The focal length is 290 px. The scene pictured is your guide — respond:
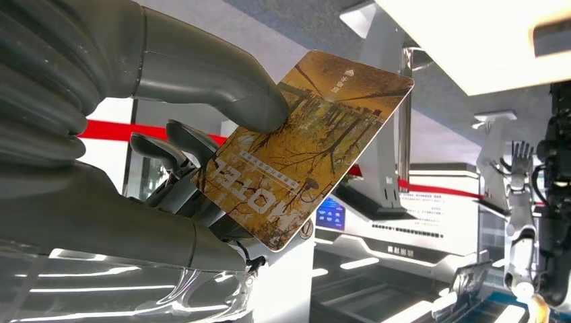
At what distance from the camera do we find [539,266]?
1.570 meters

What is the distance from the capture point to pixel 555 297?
1502mm

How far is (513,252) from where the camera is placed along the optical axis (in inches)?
62.71

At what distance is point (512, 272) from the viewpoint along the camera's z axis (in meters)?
1.590

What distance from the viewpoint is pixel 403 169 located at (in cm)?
185.3

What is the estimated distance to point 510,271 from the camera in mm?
1595

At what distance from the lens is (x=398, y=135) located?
6.244 feet

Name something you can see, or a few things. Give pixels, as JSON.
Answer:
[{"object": "card", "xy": [302, 149]}]
